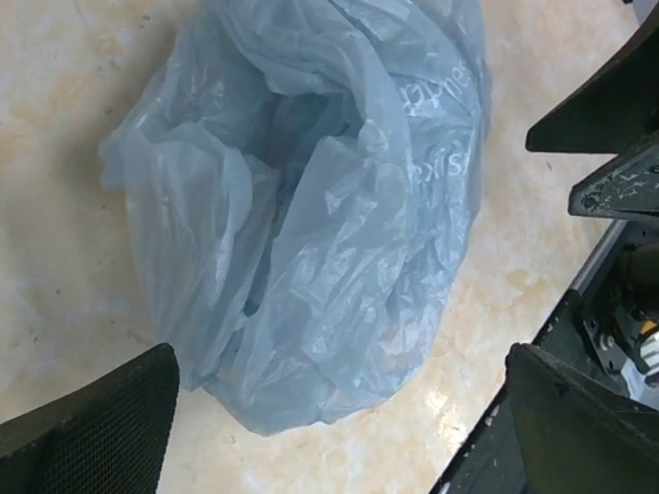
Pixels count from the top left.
Taken left-right from the claw, the trash bag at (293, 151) is located 1.7 cm left.
The fingertips would draw level with the trash bag after a forward move of 7.9 cm.
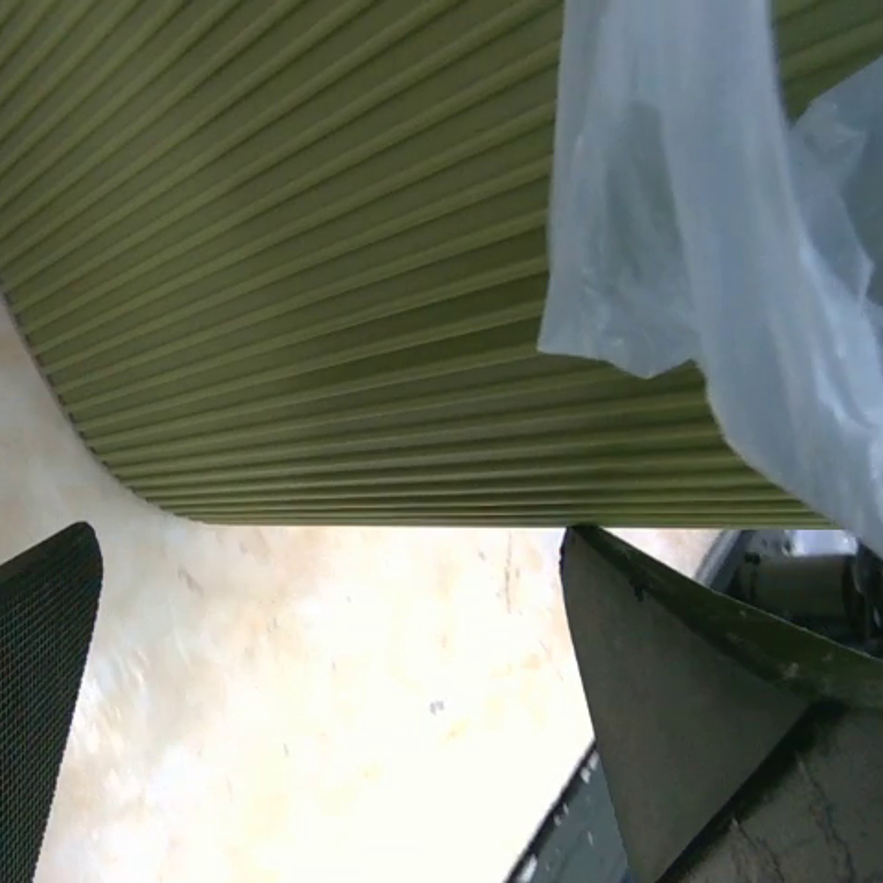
Taken left-right from the claw, the bag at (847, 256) is located 5.4 cm right.
